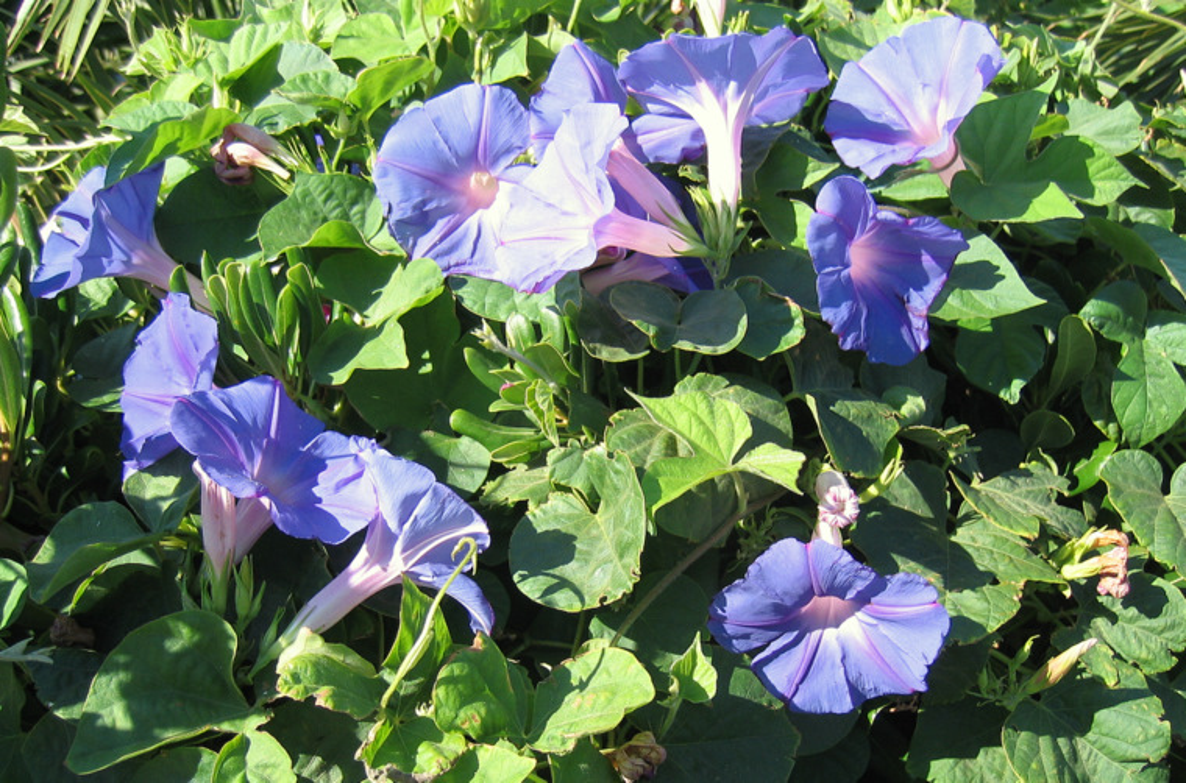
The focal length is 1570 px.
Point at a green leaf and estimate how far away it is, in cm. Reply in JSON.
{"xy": [161, 691], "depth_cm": 48.5}
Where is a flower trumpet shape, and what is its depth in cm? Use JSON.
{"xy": [830, 626], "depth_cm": 51.7}
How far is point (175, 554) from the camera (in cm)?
52.6
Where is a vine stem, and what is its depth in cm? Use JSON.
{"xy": [693, 557], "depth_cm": 52.4}
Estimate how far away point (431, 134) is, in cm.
53.0
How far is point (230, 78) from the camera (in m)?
0.58
